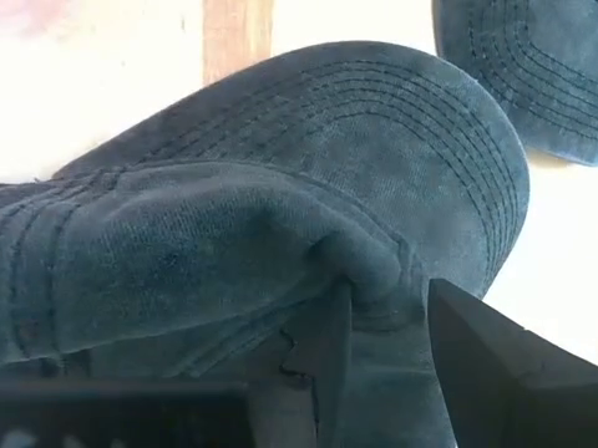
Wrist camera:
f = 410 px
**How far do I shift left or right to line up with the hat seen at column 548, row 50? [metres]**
0.078 m to the right

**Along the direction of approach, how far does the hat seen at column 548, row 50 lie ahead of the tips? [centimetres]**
10.8 cm

